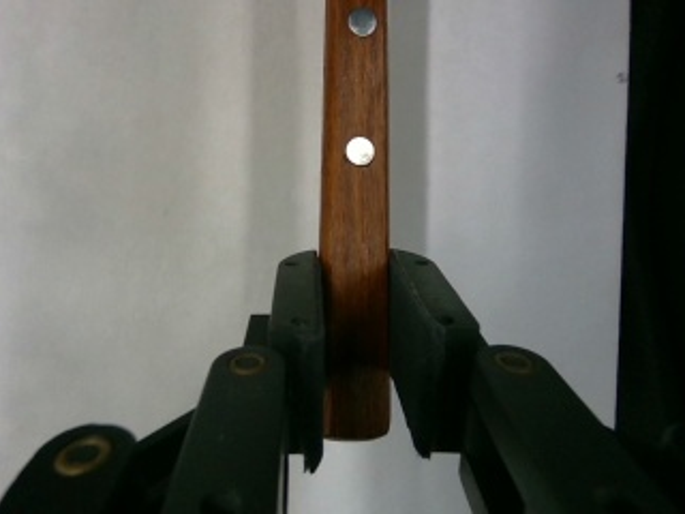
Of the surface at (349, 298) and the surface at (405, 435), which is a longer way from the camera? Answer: The surface at (405, 435).
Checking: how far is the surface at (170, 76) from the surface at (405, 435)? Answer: 5.5 inches.
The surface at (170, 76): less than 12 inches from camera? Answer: Yes.
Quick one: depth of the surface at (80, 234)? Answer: 5.9 inches.
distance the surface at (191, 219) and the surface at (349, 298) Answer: 3.3 inches.
